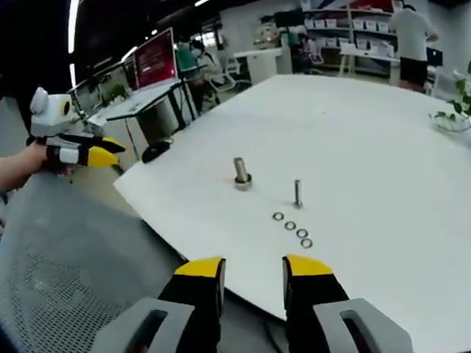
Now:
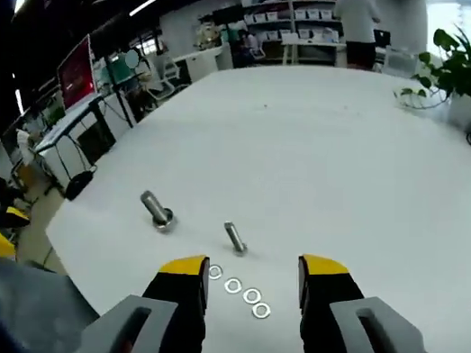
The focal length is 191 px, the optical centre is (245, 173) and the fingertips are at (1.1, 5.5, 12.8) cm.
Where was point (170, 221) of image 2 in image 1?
[248, 182]
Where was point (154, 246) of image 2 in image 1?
[232, 199]
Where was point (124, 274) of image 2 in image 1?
[204, 217]
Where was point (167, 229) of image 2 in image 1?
[245, 188]
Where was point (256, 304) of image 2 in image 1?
[304, 239]
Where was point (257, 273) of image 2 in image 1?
[309, 220]
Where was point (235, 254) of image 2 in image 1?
[294, 207]
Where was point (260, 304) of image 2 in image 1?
[307, 238]
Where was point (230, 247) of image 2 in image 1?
[291, 202]
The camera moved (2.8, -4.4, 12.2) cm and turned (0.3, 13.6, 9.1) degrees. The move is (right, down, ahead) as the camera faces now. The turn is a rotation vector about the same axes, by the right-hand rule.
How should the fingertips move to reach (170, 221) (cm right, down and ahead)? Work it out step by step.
Match in image 1: (248, 182)
Lens distortion: too large to triangulate
Estimated depth ~ 24.8 cm
Right of the camera ~ -10.6 cm
Down from the camera ~ 6.8 cm
From the fingertips = (right, down, depth) - fingertips = (-10.6, 6.8, 24.8) - (1.1, 5.5, 12.8) = (-11.7, 1.3, 12.0) cm
Between the fingers? no
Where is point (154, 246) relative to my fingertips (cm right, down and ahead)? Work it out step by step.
Match in image 1: (232, 199)
Lens distortion: too large to triangulate
Estimated depth ~ 23.8 cm
Right of the camera ~ -13.2 cm
Down from the camera ~ 10.5 cm
From the fingertips = (right, down, depth) - fingertips = (-13.2, 10.5, 23.8) - (1.1, 5.5, 12.8) = (-14.3, 5.0, 11.0) cm
Between the fingers? no
